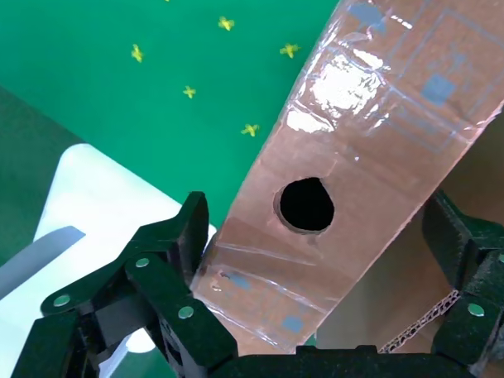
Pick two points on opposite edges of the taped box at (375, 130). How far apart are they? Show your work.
True size ≈ 5.2 cm
Opposite edges: (303, 71), (438, 182)
Size in the image = sqrt((438 - 303)^2 + (182 - 71)^2) = 175 px
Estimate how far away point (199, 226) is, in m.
0.14
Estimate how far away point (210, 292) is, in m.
0.13
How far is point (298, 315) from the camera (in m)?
0.13
